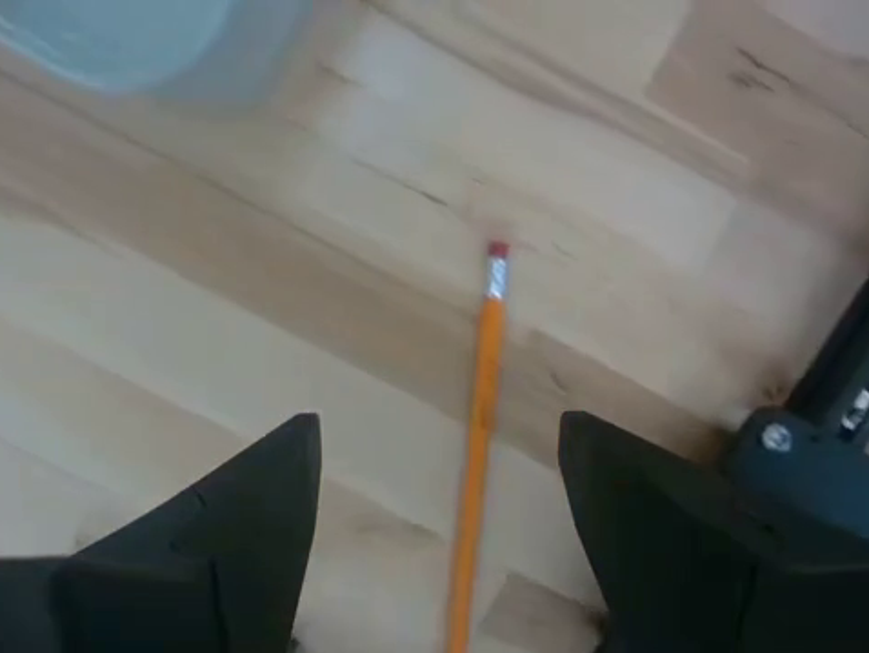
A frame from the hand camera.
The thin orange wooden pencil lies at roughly 8 inches from the camera.
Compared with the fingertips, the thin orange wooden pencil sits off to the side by 1 inch to the right.
